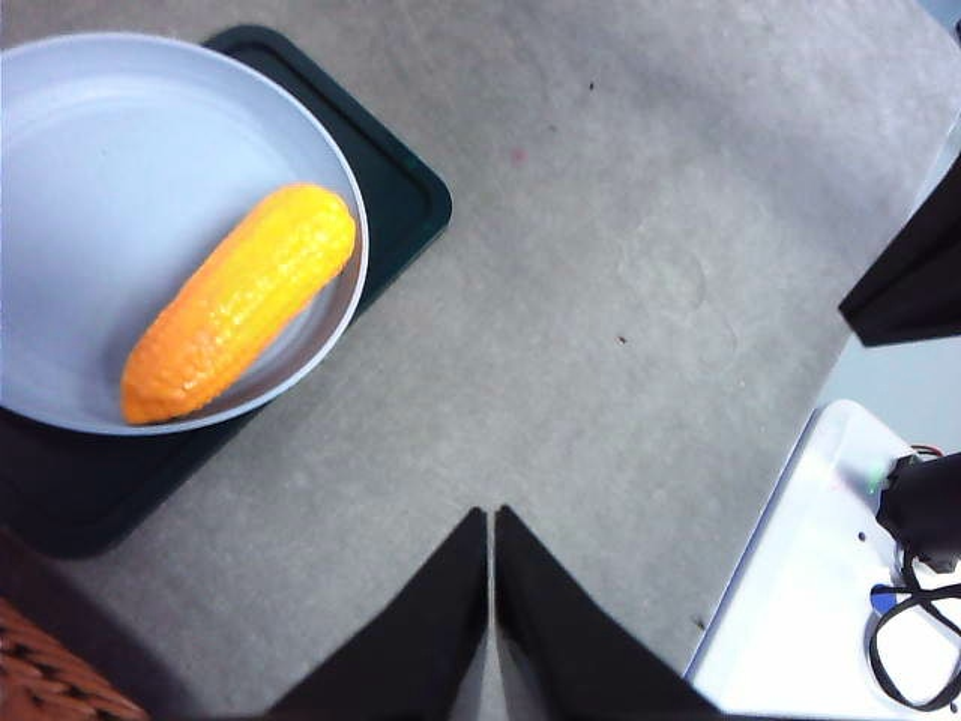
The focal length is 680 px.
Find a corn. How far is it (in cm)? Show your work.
Position in the image: (239, 302)
Edge pixels: (125, 416), (339, 197)
Size in the image = sqrt((339 - 125)^2 + (416 - 197)^2) = 306 px
Actual size ≈ 13.5 cm
Depth = focal length * actual size / size in the image = 680 * 13.5 / 306 = 30.0 cm
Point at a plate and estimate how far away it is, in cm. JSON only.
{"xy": [104, 181], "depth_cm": 33.6}
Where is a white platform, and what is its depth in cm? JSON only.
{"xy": [811, 588], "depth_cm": 39.8}
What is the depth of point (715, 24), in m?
0.552
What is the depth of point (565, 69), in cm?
48.0
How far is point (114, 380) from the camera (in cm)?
30.3
